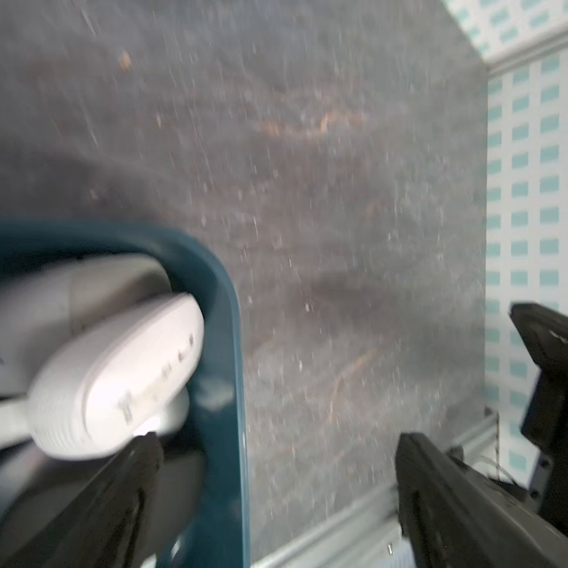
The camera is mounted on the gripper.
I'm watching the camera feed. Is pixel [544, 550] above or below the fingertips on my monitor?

below

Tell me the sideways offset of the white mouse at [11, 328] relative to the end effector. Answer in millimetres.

left by 125

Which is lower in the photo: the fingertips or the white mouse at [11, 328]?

the fingertips

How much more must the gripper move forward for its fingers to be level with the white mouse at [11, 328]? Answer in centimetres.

6.2

